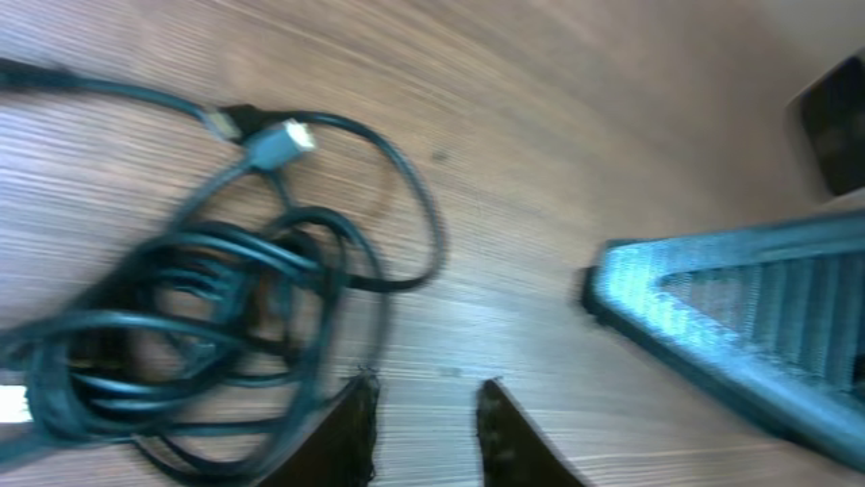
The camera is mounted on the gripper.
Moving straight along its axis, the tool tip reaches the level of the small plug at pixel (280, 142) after 12.2 cm.
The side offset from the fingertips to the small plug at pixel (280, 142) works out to 6.7 cm left.
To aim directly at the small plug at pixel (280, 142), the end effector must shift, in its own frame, up.
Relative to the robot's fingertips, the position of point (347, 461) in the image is lower.
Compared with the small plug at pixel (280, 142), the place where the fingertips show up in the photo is lower.
